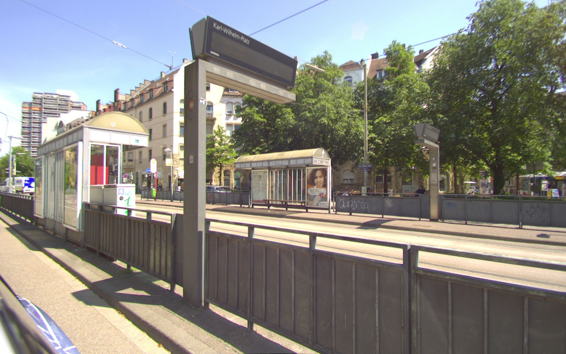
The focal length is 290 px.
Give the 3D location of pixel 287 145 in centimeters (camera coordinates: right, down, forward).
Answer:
(76, -258, 2597)

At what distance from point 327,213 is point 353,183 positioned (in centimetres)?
3065

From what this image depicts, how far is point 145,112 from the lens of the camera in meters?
50.6

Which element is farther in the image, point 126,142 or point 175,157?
point 175,157

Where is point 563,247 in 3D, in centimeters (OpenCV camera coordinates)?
(652, 159, 673)

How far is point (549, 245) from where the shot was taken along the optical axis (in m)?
6.95

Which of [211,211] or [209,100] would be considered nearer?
[209,100]

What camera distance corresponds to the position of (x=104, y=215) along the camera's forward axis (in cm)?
525

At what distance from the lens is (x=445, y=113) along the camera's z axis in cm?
1850

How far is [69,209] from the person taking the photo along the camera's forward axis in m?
6.44

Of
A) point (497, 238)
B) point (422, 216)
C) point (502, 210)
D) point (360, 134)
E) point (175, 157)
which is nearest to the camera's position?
point (497, 238)

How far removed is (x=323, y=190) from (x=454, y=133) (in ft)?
29.8

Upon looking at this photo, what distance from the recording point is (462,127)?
659 inches

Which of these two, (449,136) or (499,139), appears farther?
(499,139)

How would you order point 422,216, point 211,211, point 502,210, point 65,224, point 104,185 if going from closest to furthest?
1. point 104,185
2. point 65,224
3. point 502,210
4. point 422,216
5. point 211,211

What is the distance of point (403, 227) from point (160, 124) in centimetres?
4500

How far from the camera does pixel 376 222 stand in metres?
10.3

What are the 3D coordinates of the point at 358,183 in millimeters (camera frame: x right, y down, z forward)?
(11615, 978, 42599)

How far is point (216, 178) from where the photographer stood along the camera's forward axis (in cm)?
4534

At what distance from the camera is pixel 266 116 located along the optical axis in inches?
1223

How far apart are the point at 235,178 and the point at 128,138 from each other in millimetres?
38995

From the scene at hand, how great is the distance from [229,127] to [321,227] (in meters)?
37.9

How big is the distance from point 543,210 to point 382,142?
16993 millimetres
